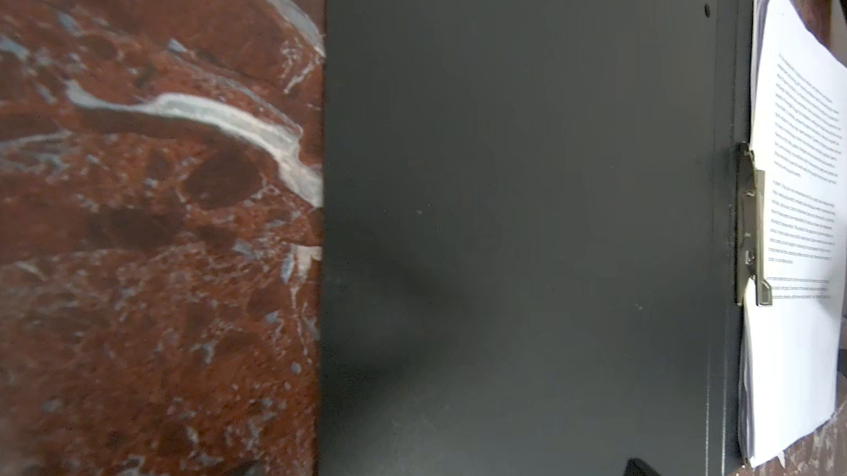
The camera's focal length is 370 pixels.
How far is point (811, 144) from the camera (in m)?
0.320
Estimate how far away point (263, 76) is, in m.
0.096
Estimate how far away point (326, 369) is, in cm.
10.4
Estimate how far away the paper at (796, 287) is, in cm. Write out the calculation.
True size ≈ 32.3 cm
Endpoints: (790, 444), (807, 31)
Size in the image = √((807 - 790)² + (444 - 31)²) = 413 px
Depth = focal length × true size / size in the image = 370 × 32.3 / 413 = 28.9 cm
